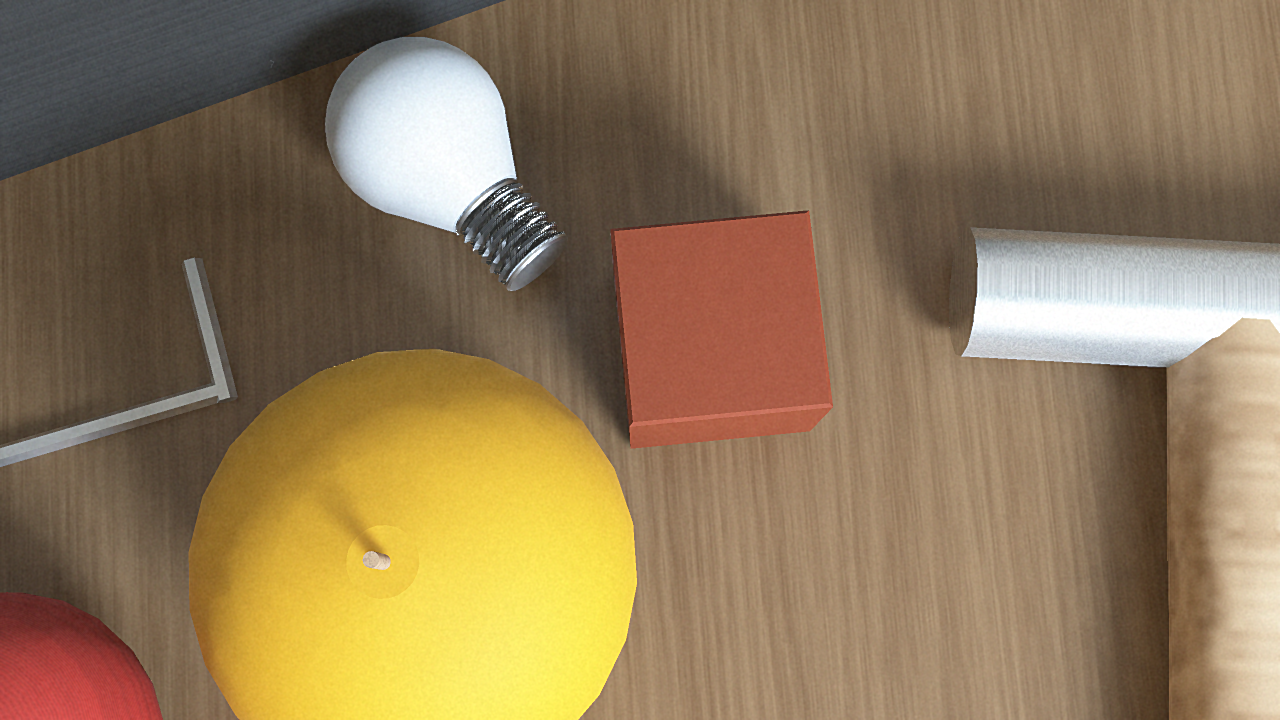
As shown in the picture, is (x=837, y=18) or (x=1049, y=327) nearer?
(x=1049, y=327)

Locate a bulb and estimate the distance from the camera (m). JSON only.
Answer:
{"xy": [438, 152], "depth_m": 0.281}

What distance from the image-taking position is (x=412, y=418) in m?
0.237

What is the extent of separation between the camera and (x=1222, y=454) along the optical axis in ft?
0.920

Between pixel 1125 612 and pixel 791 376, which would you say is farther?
pixel 1125 612

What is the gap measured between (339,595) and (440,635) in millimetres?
17

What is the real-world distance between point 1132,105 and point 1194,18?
1.00 inches

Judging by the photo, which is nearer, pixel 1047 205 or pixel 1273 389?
pixel 1273 389

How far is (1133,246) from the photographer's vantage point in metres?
0.288

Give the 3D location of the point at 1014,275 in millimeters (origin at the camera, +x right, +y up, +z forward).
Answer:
(74, 17, 284)

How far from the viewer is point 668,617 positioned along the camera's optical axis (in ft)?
0.979

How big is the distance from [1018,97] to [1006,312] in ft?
0.197

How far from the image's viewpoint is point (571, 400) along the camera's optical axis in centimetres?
30.6

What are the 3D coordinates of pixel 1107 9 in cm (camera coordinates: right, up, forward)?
(10.4, 7.8, 32.1)

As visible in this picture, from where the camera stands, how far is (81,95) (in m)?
0.291

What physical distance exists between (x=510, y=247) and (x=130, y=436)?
9.2 cm

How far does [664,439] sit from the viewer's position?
293 millimetres

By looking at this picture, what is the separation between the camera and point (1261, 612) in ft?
0.897
